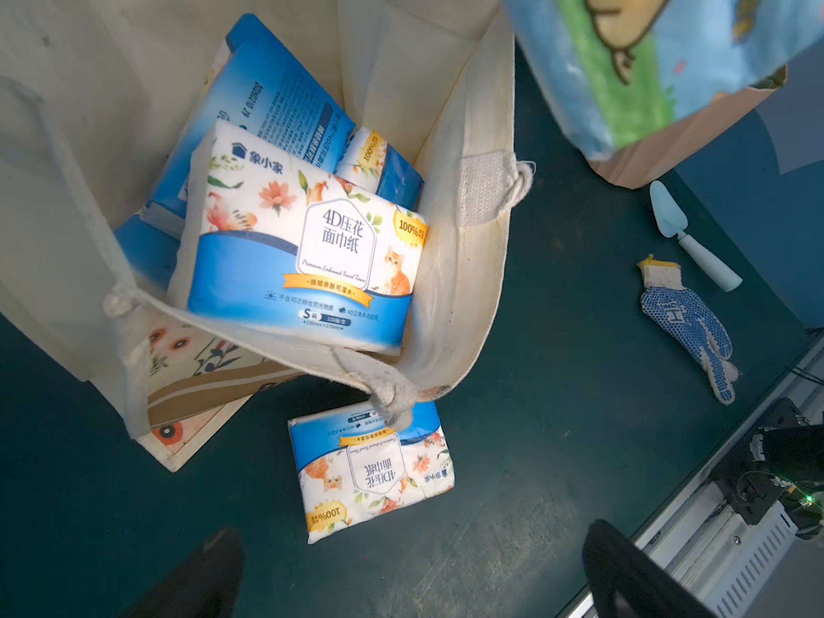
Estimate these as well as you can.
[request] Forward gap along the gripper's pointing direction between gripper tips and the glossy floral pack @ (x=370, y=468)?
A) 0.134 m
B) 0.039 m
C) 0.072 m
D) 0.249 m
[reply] A) 0.134 m
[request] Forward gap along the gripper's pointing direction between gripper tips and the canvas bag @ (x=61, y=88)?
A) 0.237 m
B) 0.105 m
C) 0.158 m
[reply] C) 0.158 m
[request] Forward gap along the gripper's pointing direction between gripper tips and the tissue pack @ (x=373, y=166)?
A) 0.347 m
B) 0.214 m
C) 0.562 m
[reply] B) 0.214 m
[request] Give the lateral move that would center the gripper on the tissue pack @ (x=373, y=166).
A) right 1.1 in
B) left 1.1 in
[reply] B) left 1.1 in
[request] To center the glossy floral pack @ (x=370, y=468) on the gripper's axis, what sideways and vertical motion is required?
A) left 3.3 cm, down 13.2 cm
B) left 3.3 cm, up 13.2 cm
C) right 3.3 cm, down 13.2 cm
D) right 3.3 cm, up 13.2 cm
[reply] A) left 3.3 cm, down 13.2 cm
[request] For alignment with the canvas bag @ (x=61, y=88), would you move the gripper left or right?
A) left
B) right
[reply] A) left
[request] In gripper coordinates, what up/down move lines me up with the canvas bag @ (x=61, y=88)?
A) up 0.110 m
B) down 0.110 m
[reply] A) up 0.110 m
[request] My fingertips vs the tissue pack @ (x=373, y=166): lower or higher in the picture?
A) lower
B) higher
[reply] A) lower
